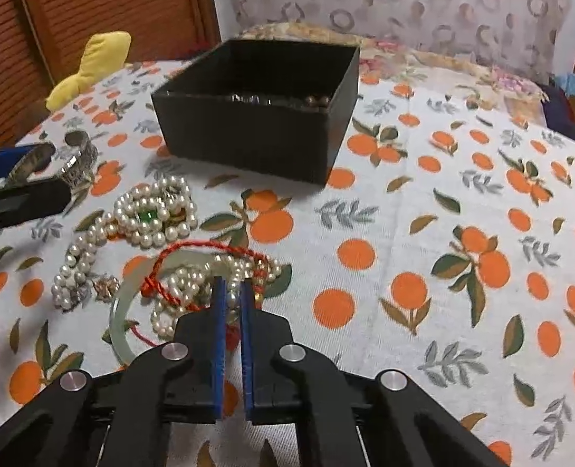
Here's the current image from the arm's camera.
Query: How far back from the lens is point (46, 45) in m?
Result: 0.563
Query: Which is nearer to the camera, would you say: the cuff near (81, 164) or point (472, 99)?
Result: cuff near (81, 164)
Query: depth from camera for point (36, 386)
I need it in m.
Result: 0.122
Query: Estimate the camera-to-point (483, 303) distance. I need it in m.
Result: 0.153
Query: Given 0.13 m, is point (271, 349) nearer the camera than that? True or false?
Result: true
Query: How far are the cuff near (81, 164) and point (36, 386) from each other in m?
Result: 0.125
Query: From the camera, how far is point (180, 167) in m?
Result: 0.233
